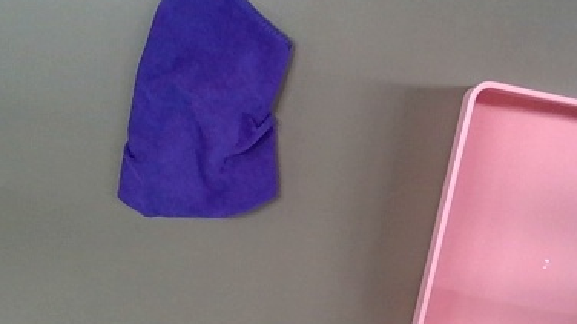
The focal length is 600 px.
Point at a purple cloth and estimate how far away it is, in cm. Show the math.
Pixel: (200, 151)
Endpoints: (135, 83), (275, 97)
Apparent span = sqrt((275 - 135)^2 + (97 - 83)^2) = 141 px
True span: about 12.9 cm
Depth = focal length * true span / apparent span = 600 * 12.9 / 141 = 54.9 cm
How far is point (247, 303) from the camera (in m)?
0.600
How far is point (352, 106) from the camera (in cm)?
54.5
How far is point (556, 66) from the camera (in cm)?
52.6
